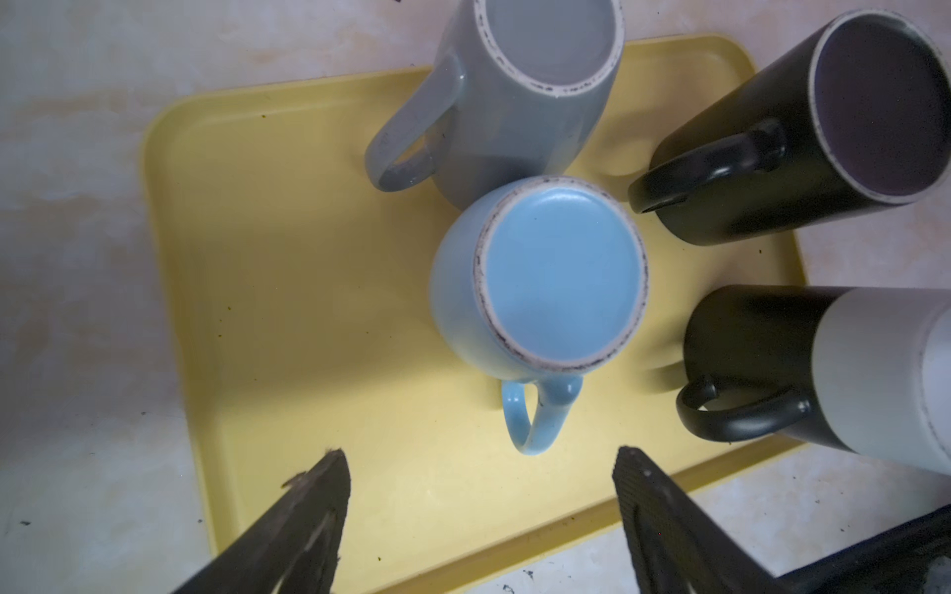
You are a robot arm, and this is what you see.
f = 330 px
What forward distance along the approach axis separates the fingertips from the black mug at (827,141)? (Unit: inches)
It's 3.1 in.
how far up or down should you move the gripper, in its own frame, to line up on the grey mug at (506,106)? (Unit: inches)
You'd move 3.5 in up.
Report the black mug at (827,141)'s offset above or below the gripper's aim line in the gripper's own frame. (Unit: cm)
Shift 7.6 cm up.
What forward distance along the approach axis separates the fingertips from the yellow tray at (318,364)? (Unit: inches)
It's 3.2 in.
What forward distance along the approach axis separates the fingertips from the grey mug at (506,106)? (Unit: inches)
It's 2.5 in.
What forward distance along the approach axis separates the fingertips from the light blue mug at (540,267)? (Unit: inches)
It's 1.3 in.
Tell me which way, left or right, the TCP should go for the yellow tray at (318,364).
It's left for the yellow tray at (318,364).
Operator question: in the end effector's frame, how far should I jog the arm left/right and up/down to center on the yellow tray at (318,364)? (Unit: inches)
You'd move 3.5 in left and 1.2 in down.
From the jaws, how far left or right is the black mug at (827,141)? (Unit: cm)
About 13.9 cm right, I think.
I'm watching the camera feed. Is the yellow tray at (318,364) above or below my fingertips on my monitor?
The yellow tray at (318,364) appears above the fingertips in the 2D image.
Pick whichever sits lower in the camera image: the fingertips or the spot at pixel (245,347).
The fingertips are lower in the camera image.
